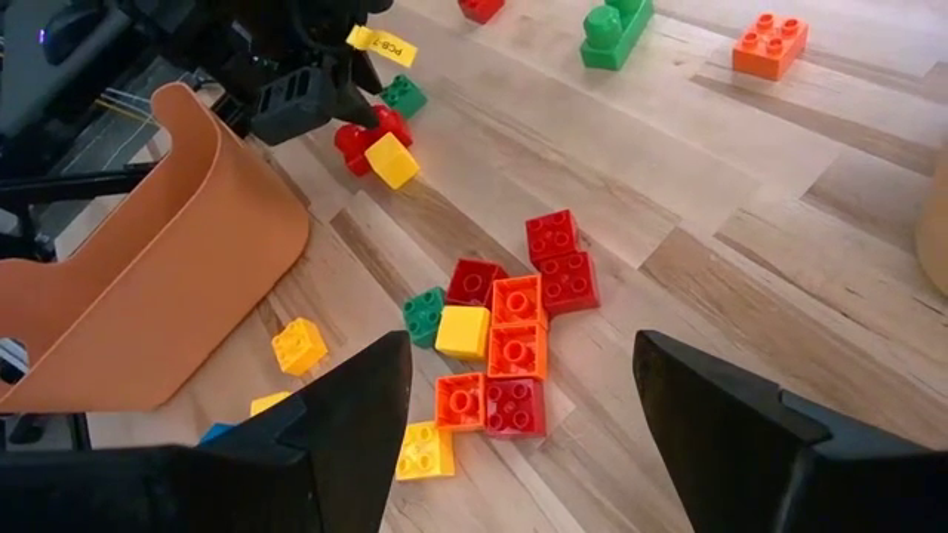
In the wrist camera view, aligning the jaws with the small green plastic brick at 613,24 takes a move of 8.5 cm to the right and 9.9 cm up.
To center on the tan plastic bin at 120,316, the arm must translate left.
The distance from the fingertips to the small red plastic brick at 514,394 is 18.3 cm.
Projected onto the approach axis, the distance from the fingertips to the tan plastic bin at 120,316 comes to 21.4 cm.
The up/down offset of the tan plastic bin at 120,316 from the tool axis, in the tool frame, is 9.9 cm down.
